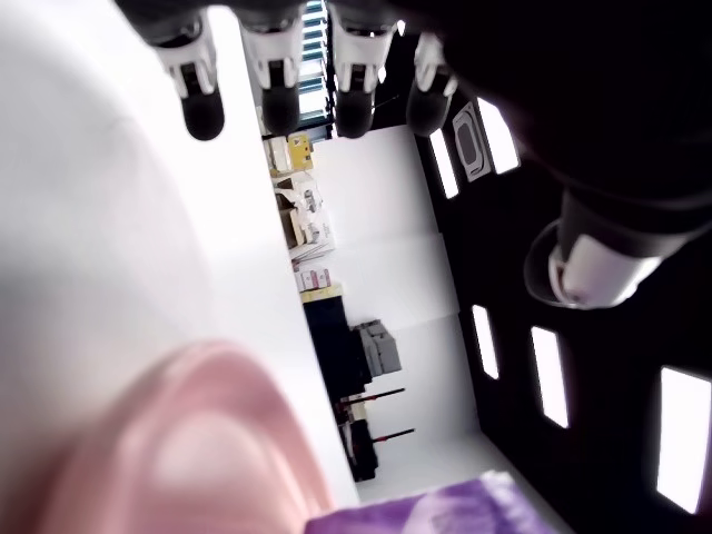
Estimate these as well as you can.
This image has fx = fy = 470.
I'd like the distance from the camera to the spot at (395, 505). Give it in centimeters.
10.9
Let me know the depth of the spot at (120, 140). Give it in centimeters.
10.5
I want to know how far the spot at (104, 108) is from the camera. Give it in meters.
0.098
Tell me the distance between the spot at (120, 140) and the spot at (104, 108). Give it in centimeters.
1.0
